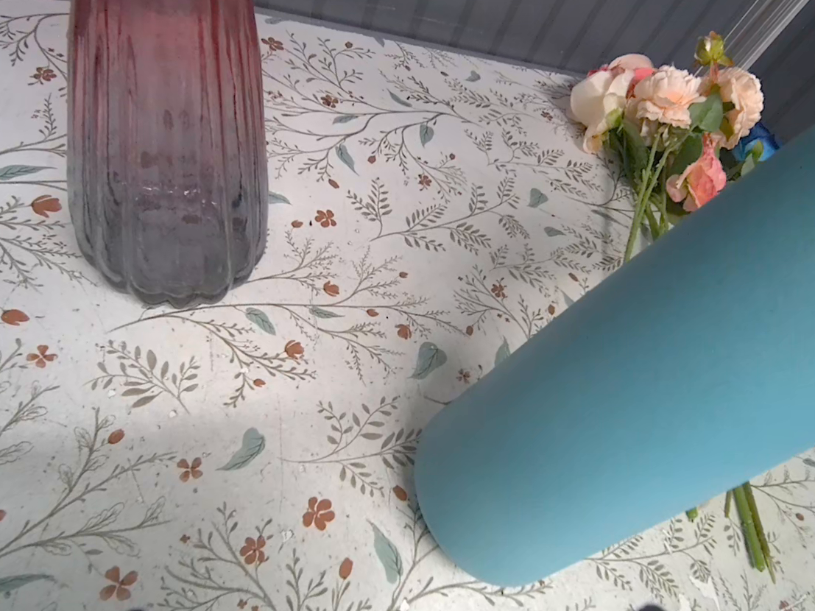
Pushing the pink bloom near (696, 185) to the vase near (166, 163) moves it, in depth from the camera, closer
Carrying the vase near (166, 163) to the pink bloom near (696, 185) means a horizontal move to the right in the frame.
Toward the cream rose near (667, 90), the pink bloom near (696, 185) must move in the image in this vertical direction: up.
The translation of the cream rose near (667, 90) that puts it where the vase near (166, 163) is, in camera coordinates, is 368 mm to the left, 165 mm down and 272 mm back.
